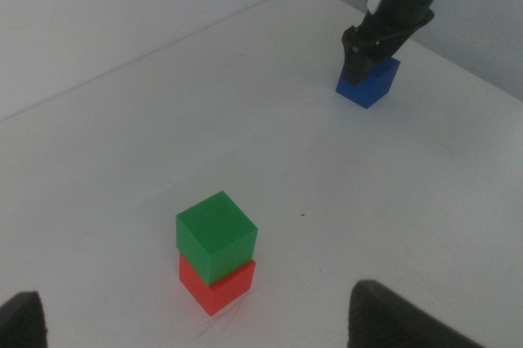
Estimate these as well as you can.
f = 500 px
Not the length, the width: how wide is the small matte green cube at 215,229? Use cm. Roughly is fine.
6
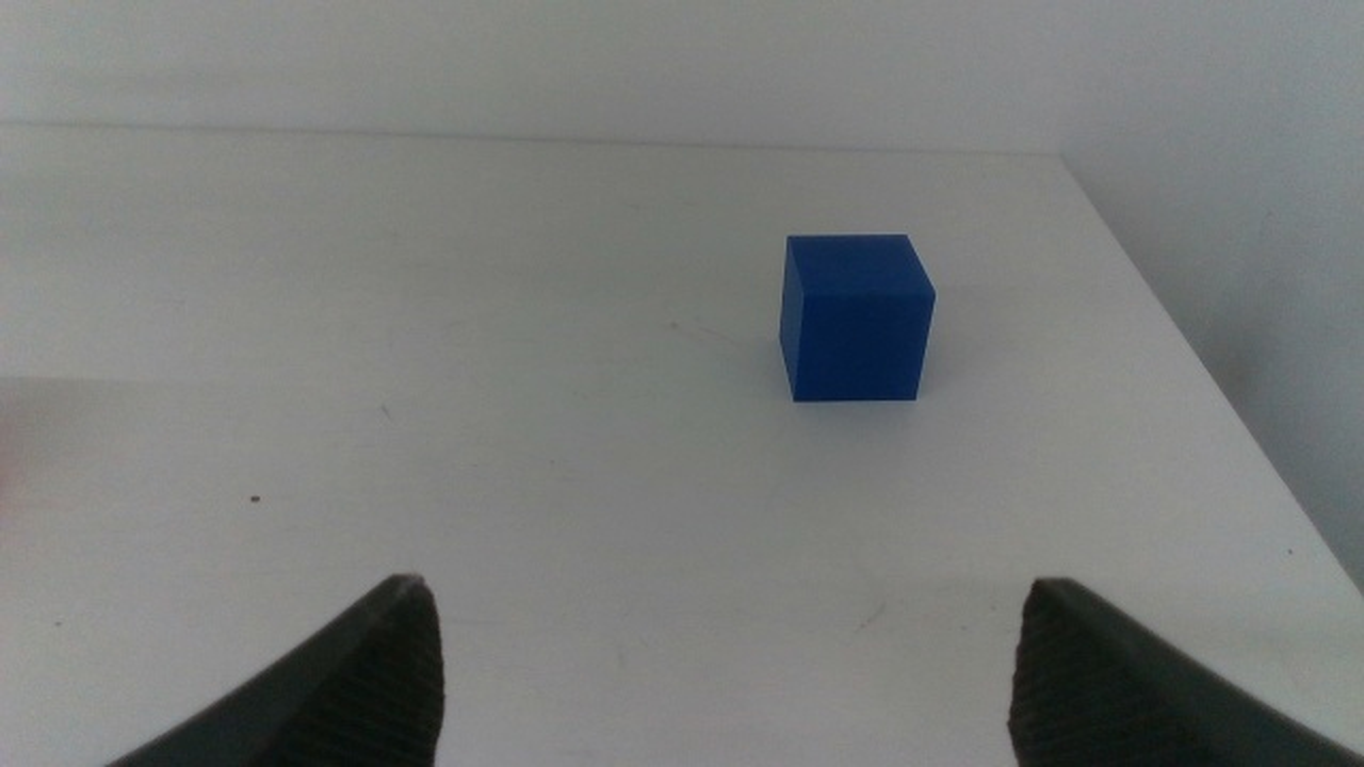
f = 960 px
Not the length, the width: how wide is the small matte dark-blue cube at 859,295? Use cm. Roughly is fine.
6
